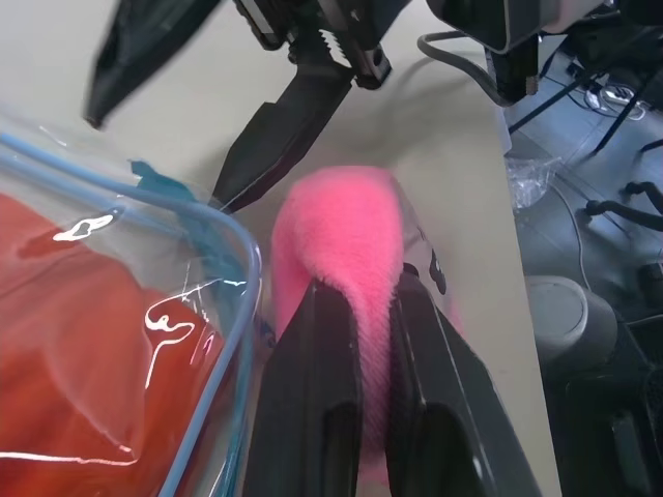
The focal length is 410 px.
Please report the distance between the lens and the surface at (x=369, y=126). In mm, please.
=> Approximately 234 millimeters.
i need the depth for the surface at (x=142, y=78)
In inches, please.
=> 4.4 inches or so.
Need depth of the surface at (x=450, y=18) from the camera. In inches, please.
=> Looks like 5.7 inches.
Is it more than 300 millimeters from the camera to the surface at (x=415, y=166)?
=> no
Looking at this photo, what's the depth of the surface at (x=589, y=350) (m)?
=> 0.325 meters or so.
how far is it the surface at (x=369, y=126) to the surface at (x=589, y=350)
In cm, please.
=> Roughly 25.8 centimeters.
